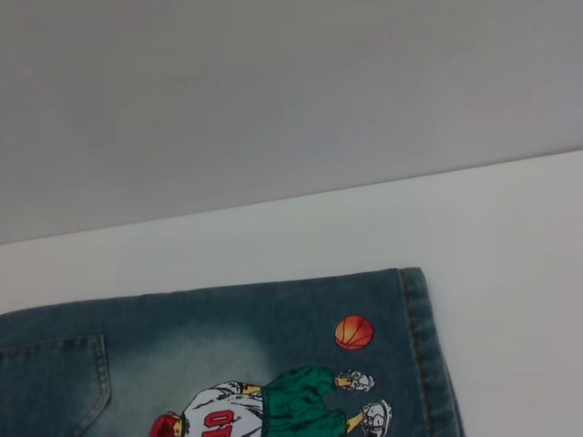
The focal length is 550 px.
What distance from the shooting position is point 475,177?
18.75 inches

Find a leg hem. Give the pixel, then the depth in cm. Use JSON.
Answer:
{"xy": [424, 346], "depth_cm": 36.9}

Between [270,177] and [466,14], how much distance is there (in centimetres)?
22.2

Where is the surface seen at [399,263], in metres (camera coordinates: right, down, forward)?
(0.080, 0.034, 0.433)

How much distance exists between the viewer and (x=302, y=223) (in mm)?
504

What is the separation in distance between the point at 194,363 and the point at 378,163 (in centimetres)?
23.1

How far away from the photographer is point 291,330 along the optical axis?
412mm

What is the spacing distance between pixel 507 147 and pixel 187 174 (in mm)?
289

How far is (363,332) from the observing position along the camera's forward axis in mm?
391

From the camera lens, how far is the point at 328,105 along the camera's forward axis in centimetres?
44.8

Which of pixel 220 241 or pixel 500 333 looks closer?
pixel 500 333

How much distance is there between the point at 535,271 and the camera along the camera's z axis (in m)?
0.390

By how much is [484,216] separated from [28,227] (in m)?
0.469

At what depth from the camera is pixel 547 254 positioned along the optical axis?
1.305 feet

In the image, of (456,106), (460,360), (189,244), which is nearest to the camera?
(460,360)

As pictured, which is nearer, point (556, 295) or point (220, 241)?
point (556, 295)

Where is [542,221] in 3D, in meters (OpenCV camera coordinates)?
(0.185, 0.001, 0.421)

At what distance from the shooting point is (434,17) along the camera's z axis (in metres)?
0.384
